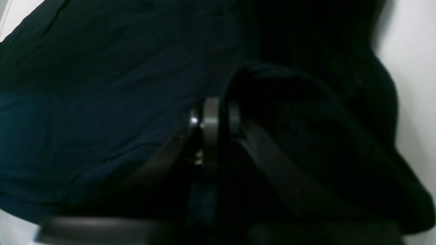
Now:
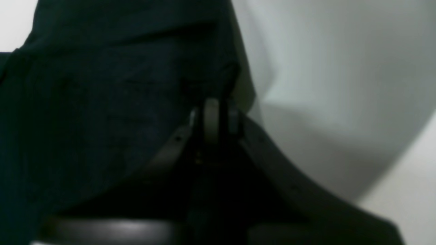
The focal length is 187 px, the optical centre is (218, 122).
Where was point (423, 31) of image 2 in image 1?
out of view
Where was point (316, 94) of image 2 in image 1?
out of view
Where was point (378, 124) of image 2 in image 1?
out of view
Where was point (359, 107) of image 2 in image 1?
out of view
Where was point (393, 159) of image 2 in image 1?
out of view
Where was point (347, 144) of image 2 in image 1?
out of view
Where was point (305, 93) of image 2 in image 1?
out of view
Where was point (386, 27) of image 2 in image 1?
out of view
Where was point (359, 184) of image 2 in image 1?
out of view
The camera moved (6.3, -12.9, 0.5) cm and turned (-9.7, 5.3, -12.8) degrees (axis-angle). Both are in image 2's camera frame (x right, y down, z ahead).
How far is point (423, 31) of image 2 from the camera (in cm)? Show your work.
Match in image 1: out of view, so can't triangulate
Estimated depth ≈ 10.4 cm
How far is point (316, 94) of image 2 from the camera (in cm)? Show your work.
Match in image 1: out of view, so can't triangulate
Estimated depth ≈ 12.0 cm
